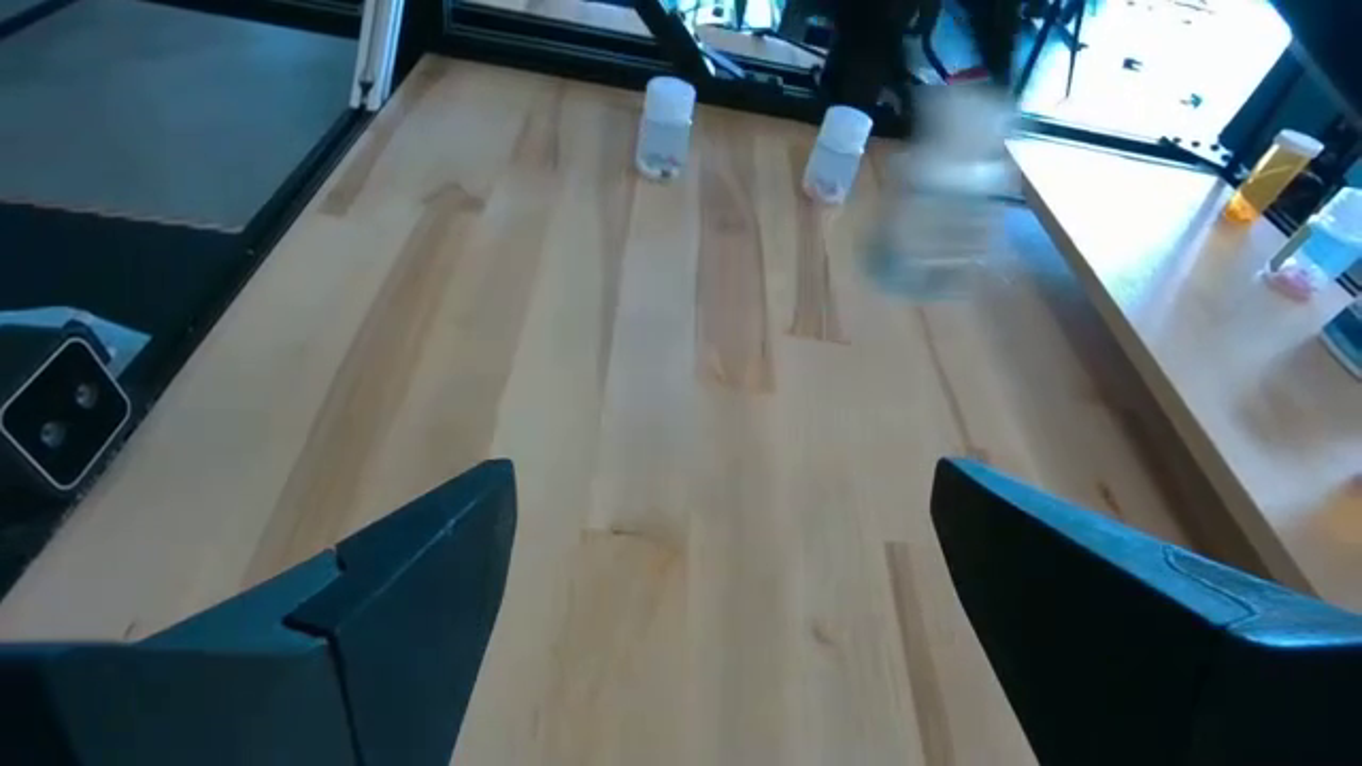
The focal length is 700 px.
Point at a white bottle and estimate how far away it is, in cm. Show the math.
Position in the image: (669, 96)
Edge pixels: (658, 180), (671, 76)
Size in pixels = sqrt((671 - 658)^2 + (180 - 76)^2) = 105 px
Actual size ≈ 6.7 cm
Depth = focal length * actual size / size in pixels = 700 * 6.7 / 105 = 44.7 cm
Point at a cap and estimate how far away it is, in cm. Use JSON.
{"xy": [1292, 139], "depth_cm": 46.4}
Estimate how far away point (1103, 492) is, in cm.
34.7
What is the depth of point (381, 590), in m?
0.067
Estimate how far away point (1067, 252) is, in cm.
43.5
